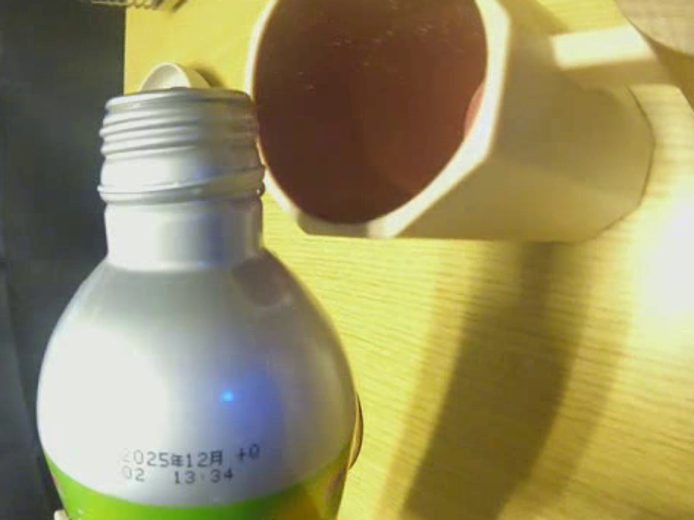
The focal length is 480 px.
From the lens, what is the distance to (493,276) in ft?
0.704

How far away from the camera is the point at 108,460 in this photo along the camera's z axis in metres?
0.065

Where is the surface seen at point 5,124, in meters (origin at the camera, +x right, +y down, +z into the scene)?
(-0.455, -0.248, 0.534)

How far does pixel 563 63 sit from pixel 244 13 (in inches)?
13.35

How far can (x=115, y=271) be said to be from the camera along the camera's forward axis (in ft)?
0.257

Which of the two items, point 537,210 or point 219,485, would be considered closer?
point 219,485

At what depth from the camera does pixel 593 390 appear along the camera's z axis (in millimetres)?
175

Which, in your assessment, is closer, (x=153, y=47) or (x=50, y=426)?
(x=50, y=426)

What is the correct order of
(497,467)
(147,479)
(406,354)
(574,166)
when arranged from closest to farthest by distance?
1. (147,479)
2. (574,166)
3. (497,467)
4. (406,354)

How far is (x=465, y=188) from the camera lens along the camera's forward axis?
0.107 meters

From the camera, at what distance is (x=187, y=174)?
7.5 cm

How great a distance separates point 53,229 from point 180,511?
25.27 inches

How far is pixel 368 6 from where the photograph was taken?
0.145m

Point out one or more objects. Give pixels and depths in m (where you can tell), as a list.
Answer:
- cup (434, 99): 0.182 m
- bottle (199, 379): 0.069 m
- counter (655, 407)

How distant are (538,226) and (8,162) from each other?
0.666m

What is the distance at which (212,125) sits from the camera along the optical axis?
7.7 centimetres

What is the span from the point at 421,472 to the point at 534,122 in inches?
8.46

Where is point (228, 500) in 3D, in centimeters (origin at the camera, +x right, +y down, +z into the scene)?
(-1.8, 4.6, 6.9)
